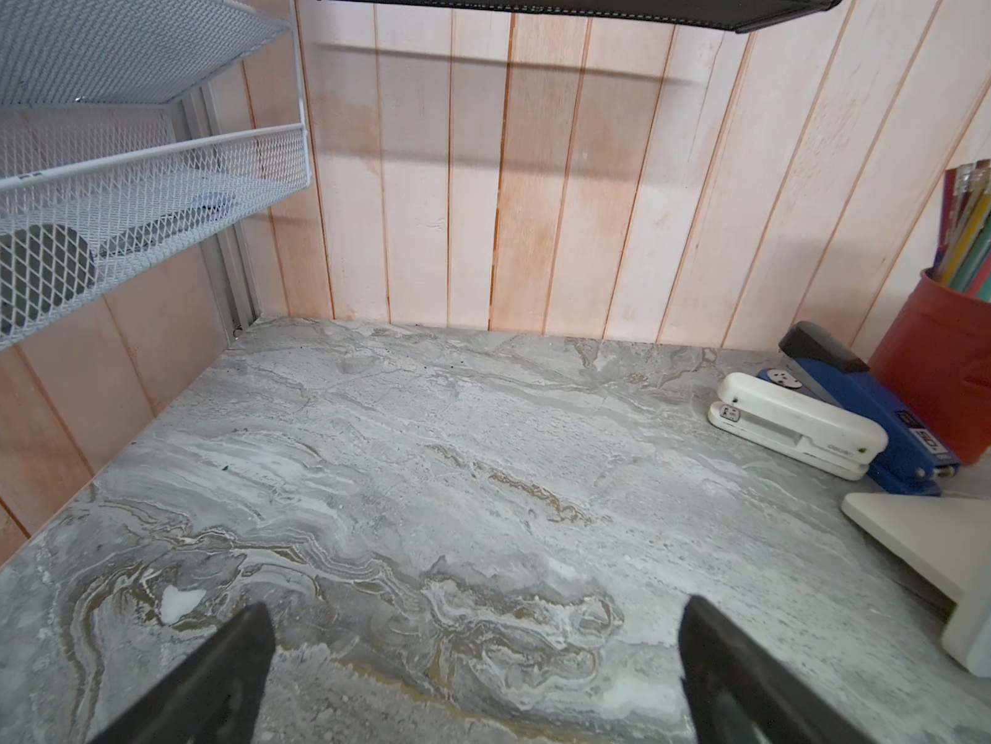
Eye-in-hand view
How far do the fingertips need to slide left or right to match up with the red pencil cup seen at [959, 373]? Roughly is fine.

Around 34 cm to the right.

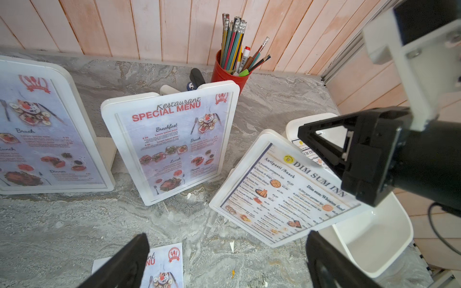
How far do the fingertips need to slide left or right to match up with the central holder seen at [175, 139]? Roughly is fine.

Around 7 cm to the left.

